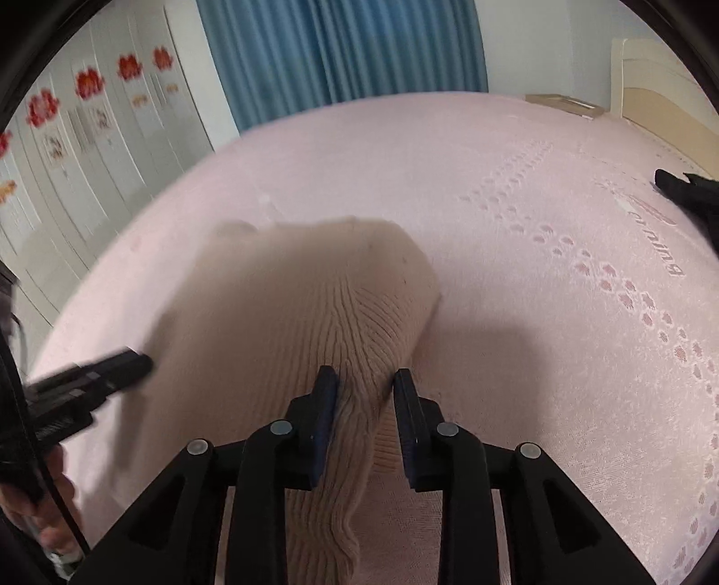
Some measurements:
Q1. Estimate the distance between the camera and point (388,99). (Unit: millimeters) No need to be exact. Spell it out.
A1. nine hundred fifty-eight millimetres

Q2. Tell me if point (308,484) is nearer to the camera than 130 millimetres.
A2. yes

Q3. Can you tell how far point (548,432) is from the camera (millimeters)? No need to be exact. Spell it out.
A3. one hundred fifteen millimetres

